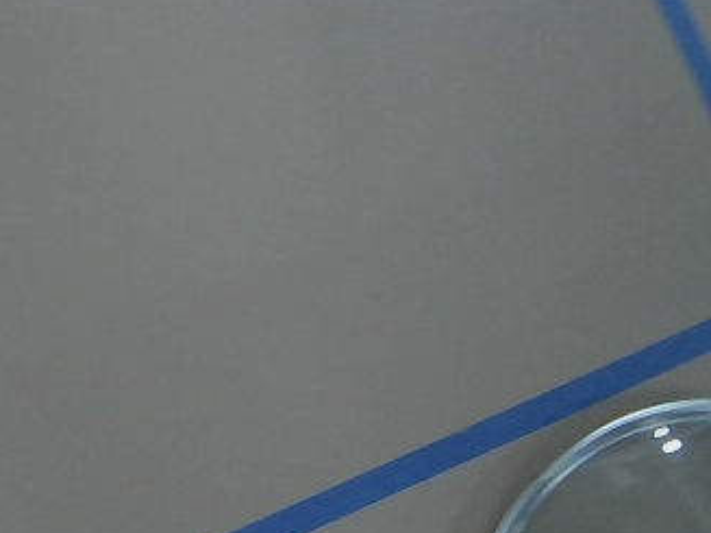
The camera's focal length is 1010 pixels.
> depth of the point at x=481, y=94
[metres] Leave out the unit.
0.354
> Could you estimate how far the point at x=309, y=177 is from the camera (metres)? Leave out the unit.
0.339
> How far from the camera would you say the point at x=201, y=379 is (metres)? Leave out the unit.
0.325
> What's the range from the camera to the point at x=494, y=427 (metres)? Leave out the unit.
0.344
> I want to know how far the point at x=44, y=257 is from the camera. [metres] Leave out the unit.
0.318
> i need the depth for the point at x=396, y=288
[metres] Leave out the unit.
0.342
> What's the camera depth reading for the point at x=518, y=527 (metres)? Leave out the unit.
0.342
